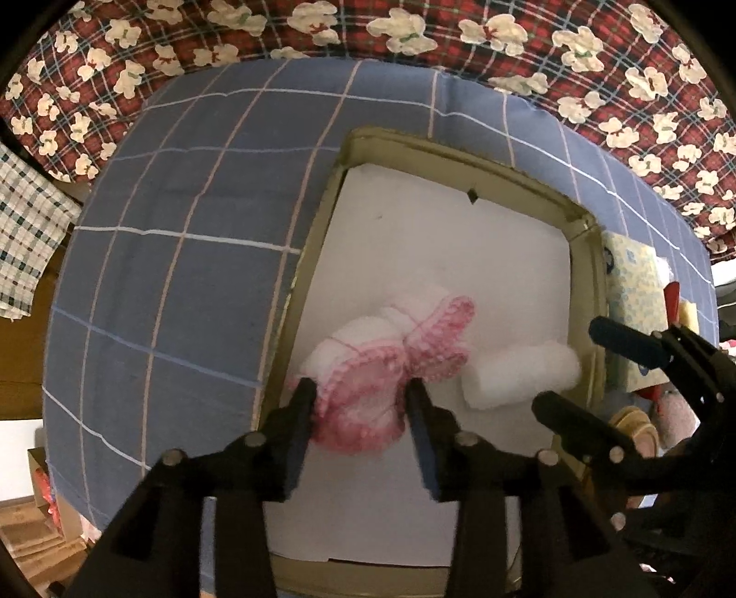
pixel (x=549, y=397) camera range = 10cm
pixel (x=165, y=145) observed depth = 20cm
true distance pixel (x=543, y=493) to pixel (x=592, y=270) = 18cm
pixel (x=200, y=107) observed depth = 22cm
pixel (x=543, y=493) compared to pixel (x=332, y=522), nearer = pixel (x=543, y=493)
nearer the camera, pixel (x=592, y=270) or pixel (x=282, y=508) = pixel (x=282, y=508)
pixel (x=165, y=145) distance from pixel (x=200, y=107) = 6cm
